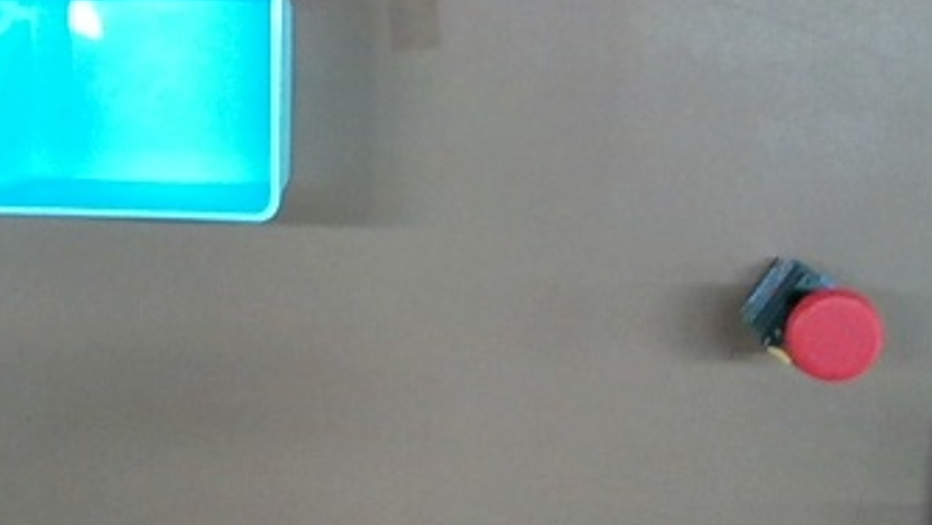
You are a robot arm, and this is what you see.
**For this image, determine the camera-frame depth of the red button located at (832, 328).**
About 44.7 cm

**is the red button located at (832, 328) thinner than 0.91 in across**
No

